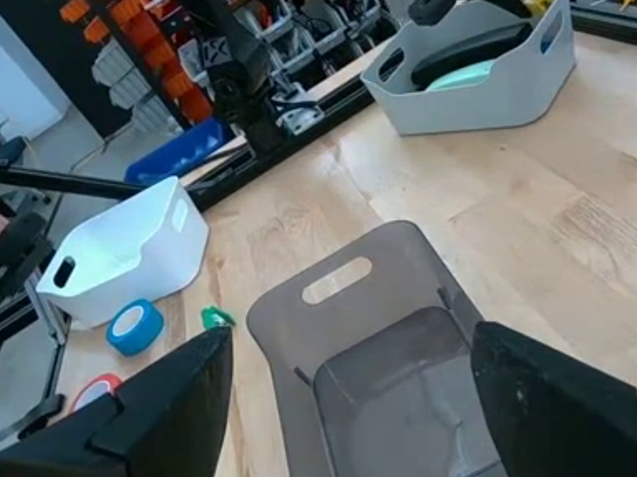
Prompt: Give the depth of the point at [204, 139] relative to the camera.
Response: Around 2551 mm.

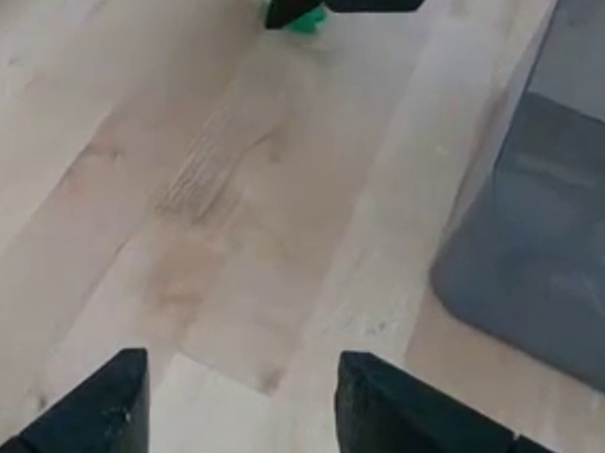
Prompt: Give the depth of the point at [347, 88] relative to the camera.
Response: Around 423 mm.

